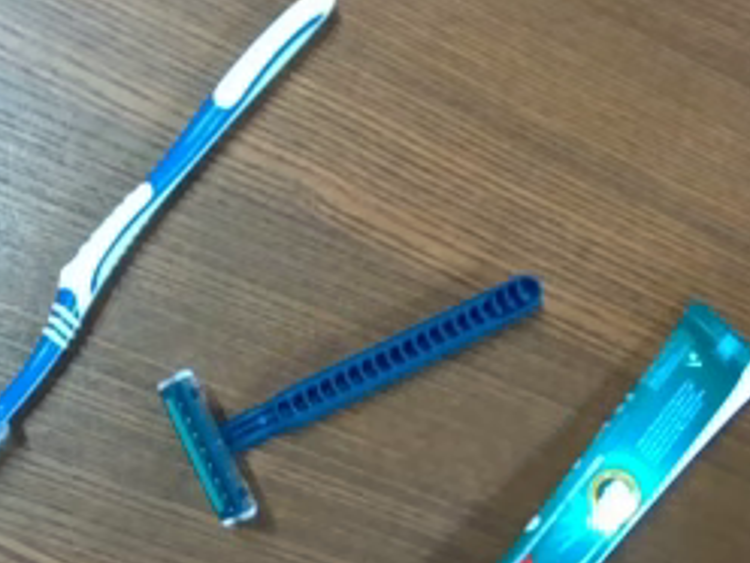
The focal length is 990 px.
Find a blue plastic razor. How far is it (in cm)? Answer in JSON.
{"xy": [479, 316], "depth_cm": 28.7}
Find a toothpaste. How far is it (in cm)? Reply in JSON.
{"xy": [703, 379], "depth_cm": 29.6}
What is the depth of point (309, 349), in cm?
28.8
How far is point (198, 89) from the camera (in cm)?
28.9
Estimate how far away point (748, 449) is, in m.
0.306
